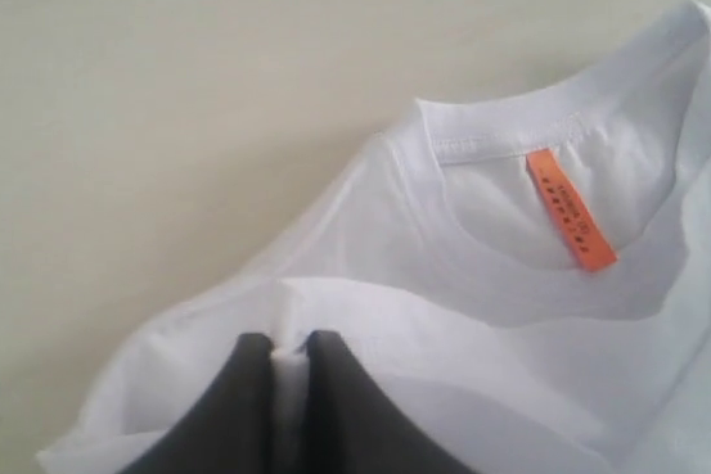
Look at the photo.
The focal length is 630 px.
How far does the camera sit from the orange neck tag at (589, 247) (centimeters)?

26.8 centimeters

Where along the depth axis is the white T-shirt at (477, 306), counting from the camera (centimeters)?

24.8 centimeters

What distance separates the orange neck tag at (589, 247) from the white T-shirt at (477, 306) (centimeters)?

6.1 centimeters

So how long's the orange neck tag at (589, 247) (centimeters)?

5.7 centimeters

